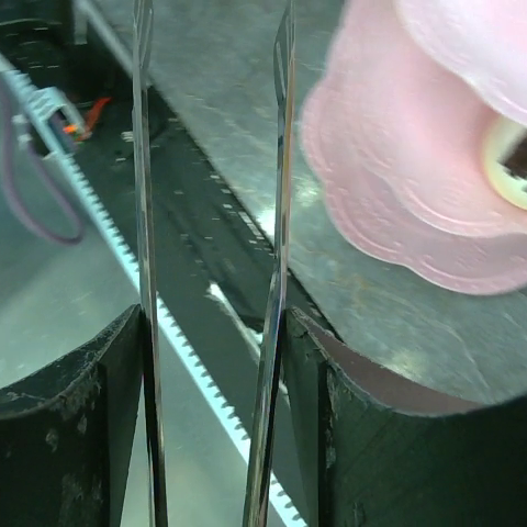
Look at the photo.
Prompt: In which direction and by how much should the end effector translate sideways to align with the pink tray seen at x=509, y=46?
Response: Estimate: 10.8 centimeters to the right.

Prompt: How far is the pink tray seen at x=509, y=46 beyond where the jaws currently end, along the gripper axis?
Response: Approx. 7.6 centimeters.

